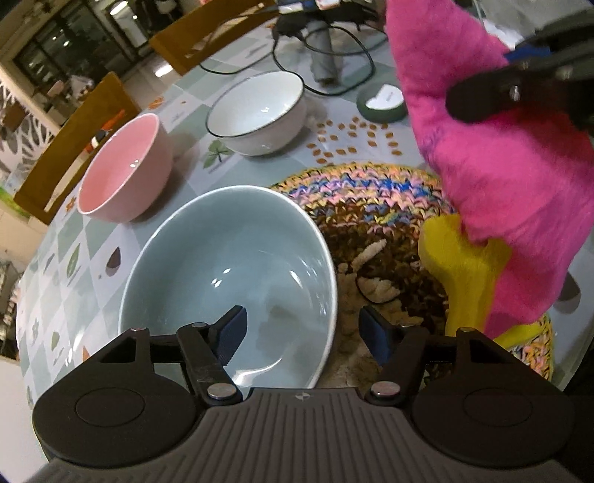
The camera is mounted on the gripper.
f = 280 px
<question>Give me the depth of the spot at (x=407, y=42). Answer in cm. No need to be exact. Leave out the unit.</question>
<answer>11</answer>
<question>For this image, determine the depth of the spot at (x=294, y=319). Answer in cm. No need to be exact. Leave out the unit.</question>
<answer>20</answer>
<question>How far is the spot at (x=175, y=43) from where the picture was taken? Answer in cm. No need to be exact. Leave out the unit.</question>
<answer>51</answer>
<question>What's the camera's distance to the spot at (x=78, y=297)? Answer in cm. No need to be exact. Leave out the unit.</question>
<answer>32</answer>
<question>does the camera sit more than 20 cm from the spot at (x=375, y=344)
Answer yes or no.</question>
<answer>No.</answer>
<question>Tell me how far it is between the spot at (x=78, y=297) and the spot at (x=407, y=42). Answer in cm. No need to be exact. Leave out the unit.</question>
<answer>49</answer>
